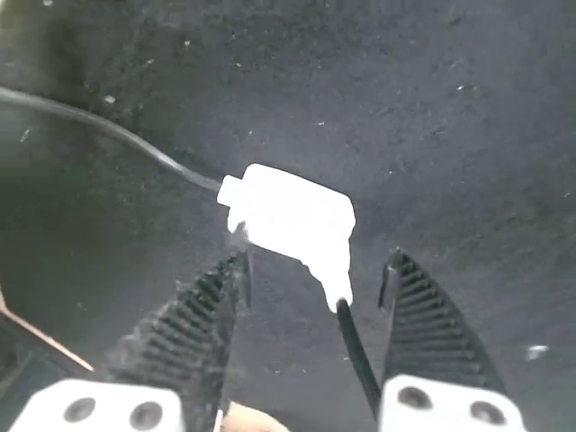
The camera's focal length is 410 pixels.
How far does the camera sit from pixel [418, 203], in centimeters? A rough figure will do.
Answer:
approx. 18 centimeters
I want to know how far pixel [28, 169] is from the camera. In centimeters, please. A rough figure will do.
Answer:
approx. 18 centimeters
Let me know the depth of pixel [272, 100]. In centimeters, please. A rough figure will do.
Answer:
approx. 16 centimeters
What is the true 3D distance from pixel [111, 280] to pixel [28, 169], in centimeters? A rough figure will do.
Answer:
approx. 7 centimeters
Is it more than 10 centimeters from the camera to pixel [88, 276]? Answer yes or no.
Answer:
yes
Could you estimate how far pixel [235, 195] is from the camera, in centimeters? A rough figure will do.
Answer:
approx. 18 centimeters
